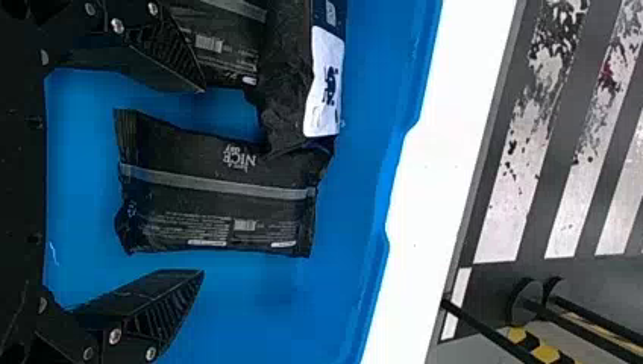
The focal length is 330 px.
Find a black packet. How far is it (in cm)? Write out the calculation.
Position in the image: (213, 197)
Edges: (120, 181), (316, 184)
Span in pixels = √((316 − 120)² + (184 − 181)²) = 196 px
Physical span ≈ 12.4 cm
Distance = focal length × physical span / span in pixels = 330 × 12.4 / 196 = 20.9 cm
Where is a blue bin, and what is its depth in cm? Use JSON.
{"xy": [282, 311], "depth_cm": 28.3}
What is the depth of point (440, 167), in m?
0.356
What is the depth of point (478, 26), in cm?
34.1
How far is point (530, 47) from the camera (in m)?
1.565
